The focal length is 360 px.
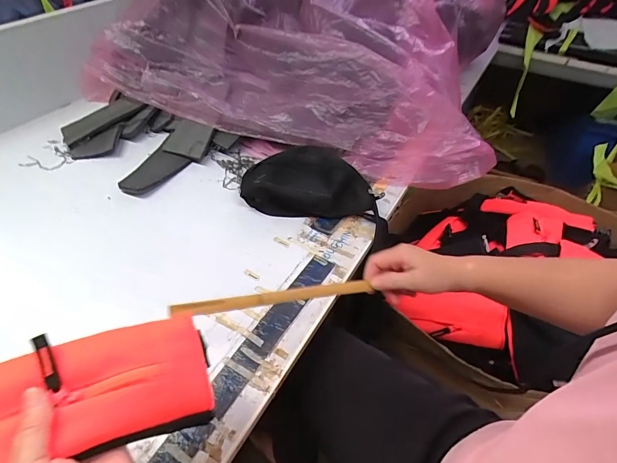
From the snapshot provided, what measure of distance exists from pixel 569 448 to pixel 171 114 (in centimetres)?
87.8

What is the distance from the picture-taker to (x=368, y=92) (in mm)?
749

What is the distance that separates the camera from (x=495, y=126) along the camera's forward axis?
80.97 inches

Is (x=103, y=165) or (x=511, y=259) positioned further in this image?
(x=103, y=165)

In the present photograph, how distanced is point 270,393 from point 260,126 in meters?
0.538

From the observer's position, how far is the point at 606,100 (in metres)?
1.330

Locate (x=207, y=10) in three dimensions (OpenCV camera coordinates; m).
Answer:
(-0.262, -0.573, 0.924)

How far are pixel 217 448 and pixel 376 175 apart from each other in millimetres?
546

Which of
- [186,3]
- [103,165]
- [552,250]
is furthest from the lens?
[186,3]

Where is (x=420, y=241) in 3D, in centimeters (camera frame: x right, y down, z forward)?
(28.8, 2.7, 91.6)

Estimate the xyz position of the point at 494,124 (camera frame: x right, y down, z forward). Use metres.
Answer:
(1.076, -0.617, 2.056)

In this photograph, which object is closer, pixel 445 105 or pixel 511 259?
pixel 511 259

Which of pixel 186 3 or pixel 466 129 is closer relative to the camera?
pixel 466 129

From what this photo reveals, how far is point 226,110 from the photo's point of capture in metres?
0.778

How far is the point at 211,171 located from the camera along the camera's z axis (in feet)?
2.504

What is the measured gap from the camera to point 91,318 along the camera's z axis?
56.3 cm

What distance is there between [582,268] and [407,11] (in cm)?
99.4

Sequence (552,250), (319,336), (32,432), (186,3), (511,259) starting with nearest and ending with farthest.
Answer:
(32,432) < (511,259) < (319,336) < (552,250) < (186,3)

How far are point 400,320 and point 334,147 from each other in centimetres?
36.7

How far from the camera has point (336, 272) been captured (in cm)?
57.6

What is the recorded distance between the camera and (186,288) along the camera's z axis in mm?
584

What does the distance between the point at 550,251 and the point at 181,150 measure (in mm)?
773

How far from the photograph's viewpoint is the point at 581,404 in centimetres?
23.3
